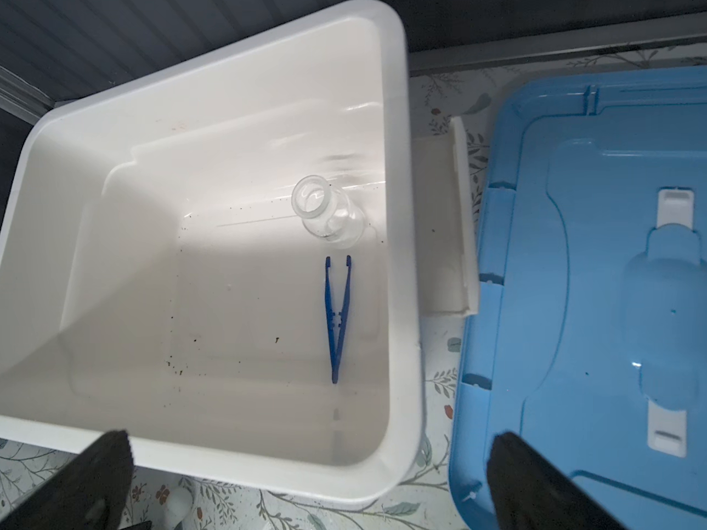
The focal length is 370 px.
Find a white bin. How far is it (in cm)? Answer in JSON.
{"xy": [152, 318], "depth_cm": 40.4}
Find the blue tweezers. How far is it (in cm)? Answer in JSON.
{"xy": [335, 345], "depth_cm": 33.3}
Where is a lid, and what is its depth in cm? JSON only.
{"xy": [660, 336], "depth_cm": 24.5}
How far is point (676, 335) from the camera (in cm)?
24.2
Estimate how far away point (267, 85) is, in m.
0.257
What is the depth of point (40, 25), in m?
0.497
